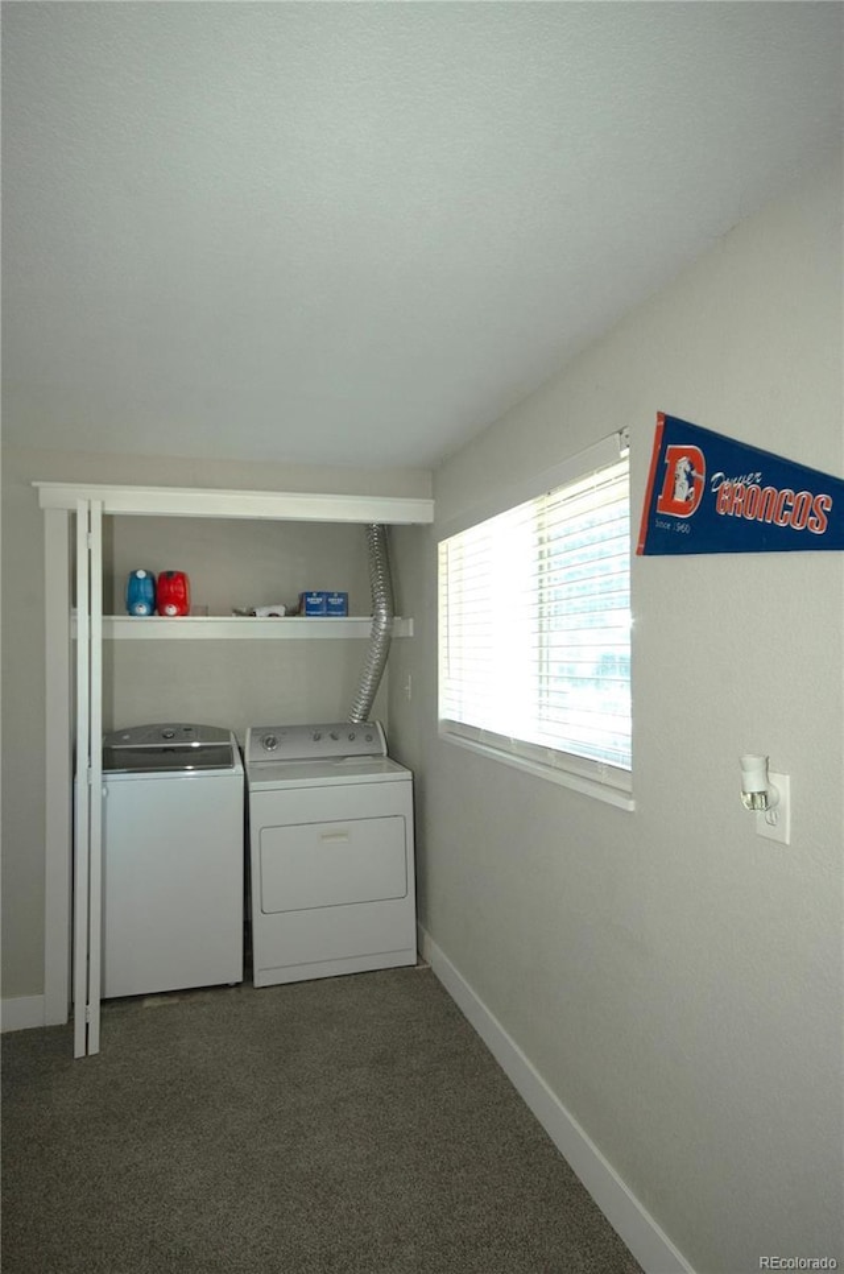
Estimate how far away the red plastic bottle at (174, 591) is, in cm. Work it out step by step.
Endpoints: (172, 570), (172, 617)
Physical size ≈ 23.1 cm
Size in the image = 617 - 570 = 47 px
Focal length ≈ 750 px
Depth = focal length · physical size / size in the image = 750 · 23.1 / 47 = 368.6 cm
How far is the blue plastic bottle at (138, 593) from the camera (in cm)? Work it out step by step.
Endpoints: (140, 569), (140, 616)
Physical size ≈ 22.8 cm
Size in the image = 616 - 569 = 47 px
Depth = focal length · physical size / size in the image = 750 · 22.8 / 47 = 363.8 cm
